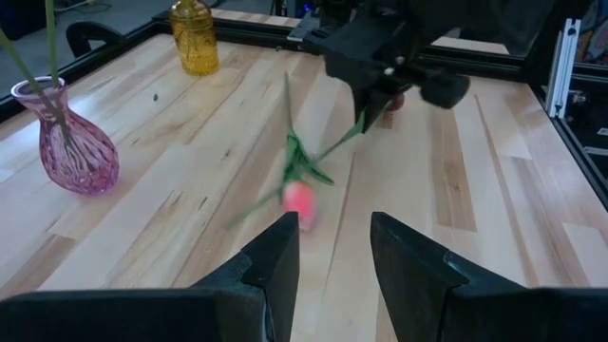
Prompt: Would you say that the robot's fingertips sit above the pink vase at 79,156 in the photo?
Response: No.

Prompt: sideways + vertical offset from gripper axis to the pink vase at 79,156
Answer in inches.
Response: 8.6 inches to the left, 0.9 inches down.

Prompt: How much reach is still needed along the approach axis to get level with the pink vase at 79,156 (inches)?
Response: Approximately 6.6 inches.

